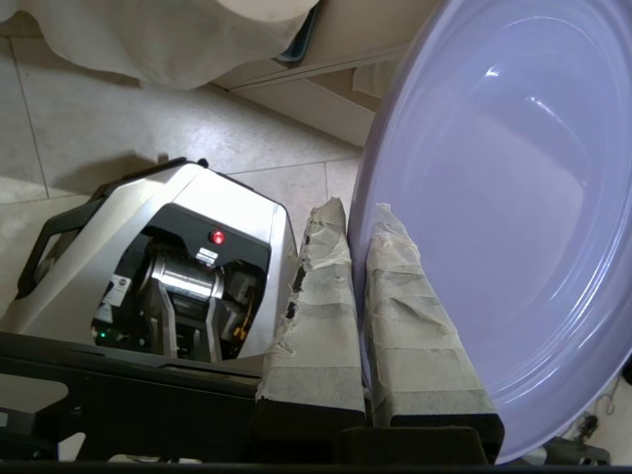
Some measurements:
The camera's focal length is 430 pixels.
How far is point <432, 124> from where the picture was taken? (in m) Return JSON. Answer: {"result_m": 0.153}
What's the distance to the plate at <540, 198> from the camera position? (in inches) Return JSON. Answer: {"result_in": 7.2}
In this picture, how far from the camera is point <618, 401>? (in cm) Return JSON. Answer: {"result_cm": 271.3}
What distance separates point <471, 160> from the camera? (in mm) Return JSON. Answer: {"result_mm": 166}
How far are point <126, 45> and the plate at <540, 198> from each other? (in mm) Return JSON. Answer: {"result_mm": 716}
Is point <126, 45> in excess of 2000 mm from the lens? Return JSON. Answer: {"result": false}
